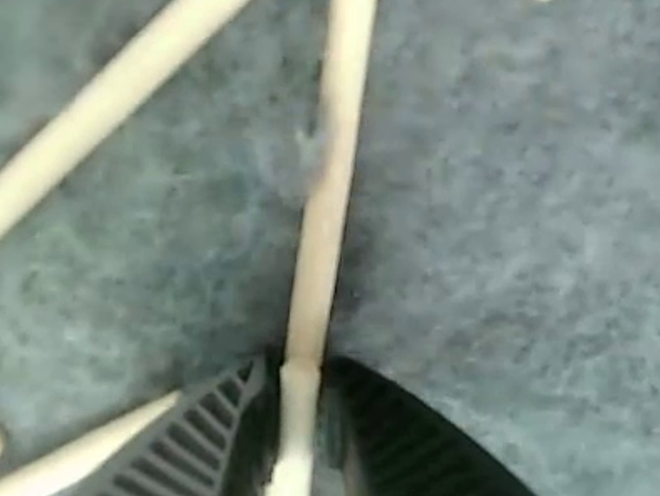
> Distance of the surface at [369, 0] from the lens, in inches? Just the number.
4
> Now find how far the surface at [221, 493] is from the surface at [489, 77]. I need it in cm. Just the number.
6
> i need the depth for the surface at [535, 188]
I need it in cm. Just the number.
11
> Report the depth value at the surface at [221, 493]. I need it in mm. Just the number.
94
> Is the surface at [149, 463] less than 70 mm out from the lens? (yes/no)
no
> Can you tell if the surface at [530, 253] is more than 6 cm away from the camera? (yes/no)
yes
